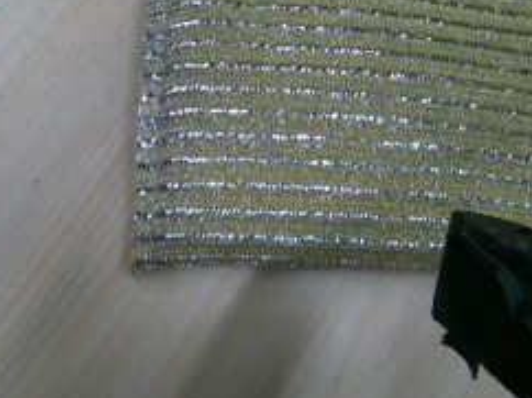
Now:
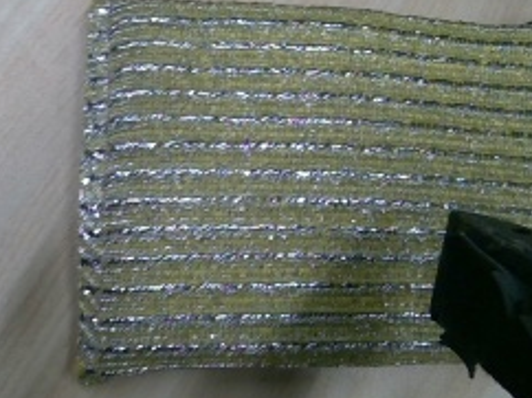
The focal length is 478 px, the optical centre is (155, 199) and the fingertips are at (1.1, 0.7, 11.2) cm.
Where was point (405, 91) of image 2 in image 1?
[427, 30]
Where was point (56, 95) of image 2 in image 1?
[116, 30]
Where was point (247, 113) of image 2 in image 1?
[288, 42]
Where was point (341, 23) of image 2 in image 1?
out of view
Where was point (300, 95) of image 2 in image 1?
[335, 29]
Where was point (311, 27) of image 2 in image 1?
out of view
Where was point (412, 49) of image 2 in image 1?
out of view
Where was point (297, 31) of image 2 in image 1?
out of view
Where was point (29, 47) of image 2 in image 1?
out of view
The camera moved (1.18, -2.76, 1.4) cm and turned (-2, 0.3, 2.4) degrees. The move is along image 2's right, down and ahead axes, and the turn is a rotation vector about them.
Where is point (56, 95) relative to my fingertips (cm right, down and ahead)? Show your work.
Match in image 1: (116, 30)
Lens distortion: small
With the camera's turn undone = (116, 30) rotated by (2, -0.3, -2.4) degrees = (105, 13)
Shift in y = 13 − 95 = -82 px
Pixels from centre = 13 − 199 = -186 px
Depth = (focal length × move down − pixels from centre × move ahead) / shift = (478 × (-2.76) − (-186) × 1.4) / (-82) = (-1319.28 − (-260.4)) / (-82) = -1058.88 / (-82) = 12.9 cm
Right of the camera = (x − centre x) × depth / focal length = (56 − 155) × 12.9 / 478 = -2.7 cm
Down from the camera = (y − centre y) × depth / focal length = (95 − 199) × 12.9 / 478 = -2.8 cm
Offset = (right, down, depth) − fingertips = (-2.7, -2.8, 12.9) − (1.1, 0.7, 11.2) = (-3.8, -3.5, 1.7) cm
Is that point where the fingertips would close? no
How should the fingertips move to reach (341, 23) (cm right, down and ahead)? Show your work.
Match in image 1: out of view, so can't triangulate
Depth by eye ≈ 12.9 cm
Right of the camera = (x − centre x) × depth / focal length = (341 − 155) × 12.9 / 478 = 5.0 cm
Down from the camera = (y − centre y) × depth / focal length = (23 − 199) × 12.9 / 478 = -4.7 cm
Offset = (right, down, depth) − fingertips = (5.0, -4.7, 12.9) − (1.1, 0.7, 11.2) = (3.9, -5.4, 1.7) cm
Is that point where the fingertips would close? no
